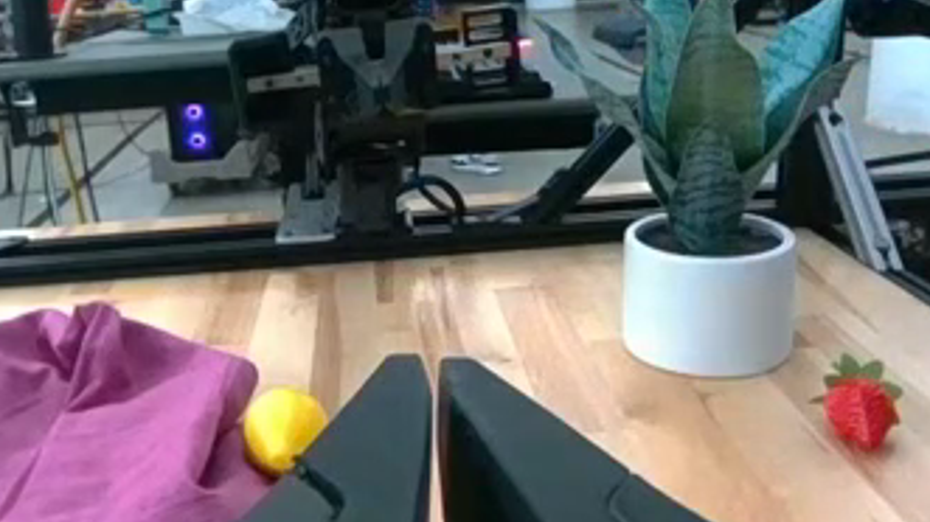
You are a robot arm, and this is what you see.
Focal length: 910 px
**answer left or right: which way must the purple cloth at (x=63, y=411) move to be horizontally centred in the image?**
Right

**State whether the purple cloth at (x=63, y=411) lies to the right or left of the yellow lemon-shaped toy fruit at (x=287, y=419) as seen in the image.**
Left

